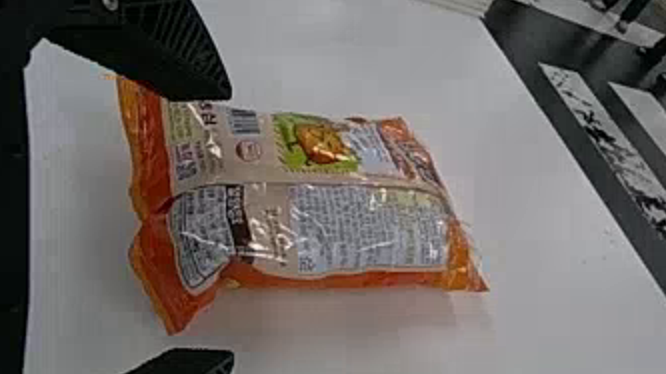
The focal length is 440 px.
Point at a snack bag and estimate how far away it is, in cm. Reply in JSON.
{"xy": [287, 199], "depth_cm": 25.2}
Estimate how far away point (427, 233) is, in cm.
29.6
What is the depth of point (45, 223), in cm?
24.6
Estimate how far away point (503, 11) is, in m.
3.041
